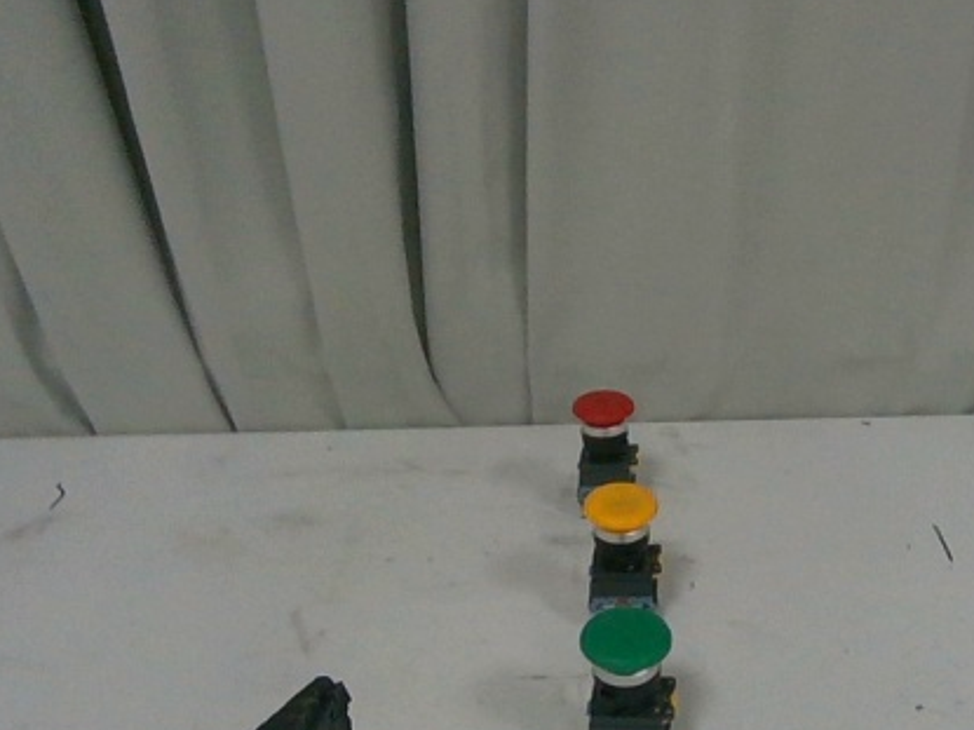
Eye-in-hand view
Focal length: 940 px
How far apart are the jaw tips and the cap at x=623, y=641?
The fingertips are 11.5 in from the cap at x=623, y=641.
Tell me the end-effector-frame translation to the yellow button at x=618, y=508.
Using the gripper's own axes, the move from the fingertips to the yellow button at x=618, y=508 is 0.3 in left, 7.2 in down and 12.8 in forward.
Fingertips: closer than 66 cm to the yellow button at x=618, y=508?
Yep.
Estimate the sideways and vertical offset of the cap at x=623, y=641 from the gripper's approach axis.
To center the cap at x=623, y=641 on the tool axis, the gripper moves 0.2 in left and 7.3 in down.
